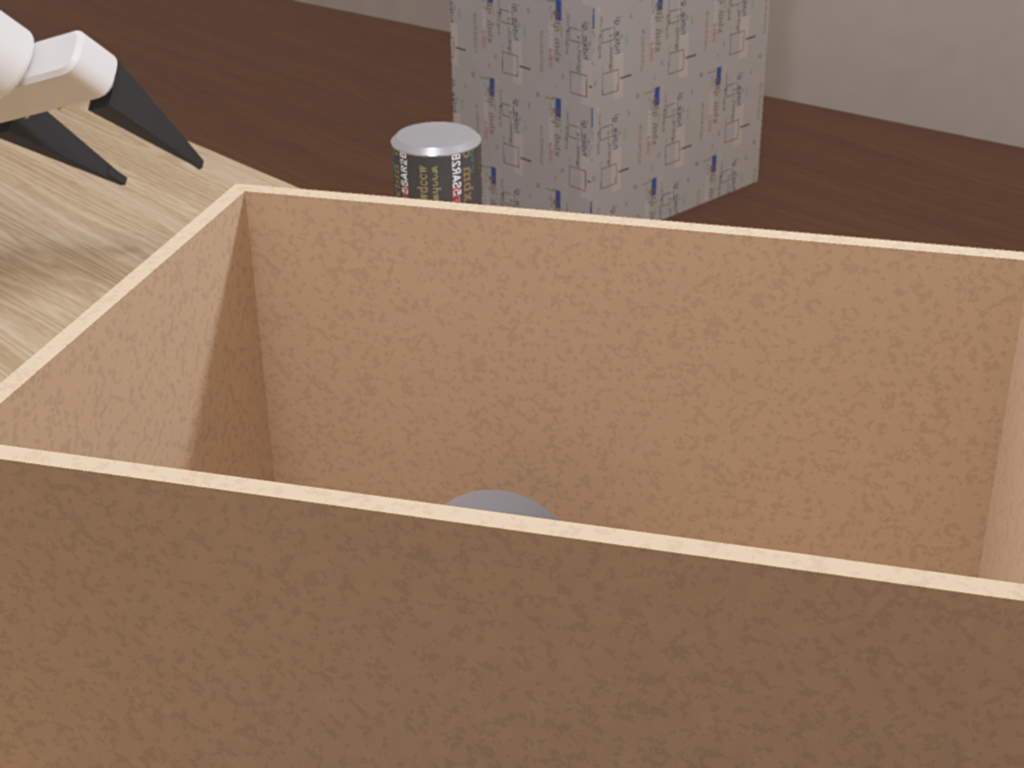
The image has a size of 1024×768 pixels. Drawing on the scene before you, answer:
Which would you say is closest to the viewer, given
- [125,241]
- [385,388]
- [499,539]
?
[499,539]

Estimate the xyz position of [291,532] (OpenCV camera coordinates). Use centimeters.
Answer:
(-7.2, 4.9, 49.2)

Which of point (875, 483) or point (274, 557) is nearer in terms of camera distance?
point (274, 557)

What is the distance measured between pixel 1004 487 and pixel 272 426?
36.8 cm

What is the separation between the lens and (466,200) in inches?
43.26

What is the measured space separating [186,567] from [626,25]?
2.393m

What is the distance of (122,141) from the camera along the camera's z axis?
146.6cm

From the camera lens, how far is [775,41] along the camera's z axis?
368.3 centimetres

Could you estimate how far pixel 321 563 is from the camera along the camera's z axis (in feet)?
1.624

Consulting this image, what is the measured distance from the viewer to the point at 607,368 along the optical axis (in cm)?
72.2

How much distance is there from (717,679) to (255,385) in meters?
0.364

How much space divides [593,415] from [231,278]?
187 millimetres

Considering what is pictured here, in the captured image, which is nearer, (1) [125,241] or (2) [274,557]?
(2) [274,557]

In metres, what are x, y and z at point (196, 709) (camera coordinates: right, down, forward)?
(-0.114, 0.117, 0.542)

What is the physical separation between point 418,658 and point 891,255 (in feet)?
0.958

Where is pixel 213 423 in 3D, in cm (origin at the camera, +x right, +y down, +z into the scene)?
(-14.4, 1.9, 72.4)

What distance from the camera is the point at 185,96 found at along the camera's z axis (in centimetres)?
381.2

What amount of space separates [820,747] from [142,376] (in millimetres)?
331

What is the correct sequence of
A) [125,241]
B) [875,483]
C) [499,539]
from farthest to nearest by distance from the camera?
[125,241] → [875,483] → [499,539]

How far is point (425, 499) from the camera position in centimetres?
78.7

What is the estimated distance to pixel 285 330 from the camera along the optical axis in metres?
0.760

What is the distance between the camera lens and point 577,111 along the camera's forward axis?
2.811m
